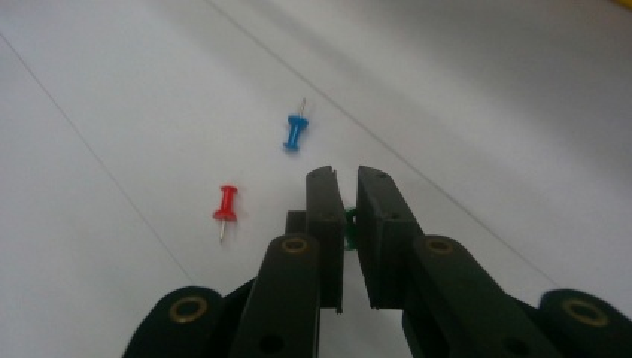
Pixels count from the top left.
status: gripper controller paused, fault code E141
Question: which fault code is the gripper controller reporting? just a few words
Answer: fault code E141

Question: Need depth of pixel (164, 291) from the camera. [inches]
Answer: 4.9

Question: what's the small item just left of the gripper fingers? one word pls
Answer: pushpin

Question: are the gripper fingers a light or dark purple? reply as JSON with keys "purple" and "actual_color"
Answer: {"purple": false, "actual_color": "black"}

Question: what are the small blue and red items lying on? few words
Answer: a white surface

